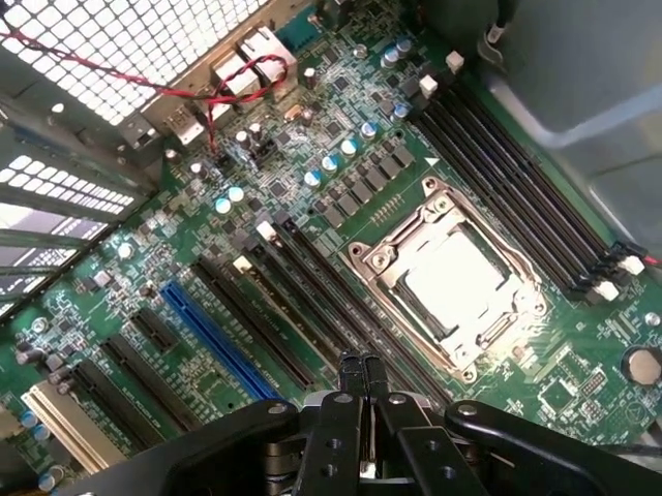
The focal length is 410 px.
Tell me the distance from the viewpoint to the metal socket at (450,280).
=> 9 in.
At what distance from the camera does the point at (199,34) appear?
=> 7 in.
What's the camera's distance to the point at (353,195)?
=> 9 in.
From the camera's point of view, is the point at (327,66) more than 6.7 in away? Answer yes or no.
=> Yes.
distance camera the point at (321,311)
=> 9 in.
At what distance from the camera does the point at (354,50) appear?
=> 9 in.
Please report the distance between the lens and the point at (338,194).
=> 9 in.
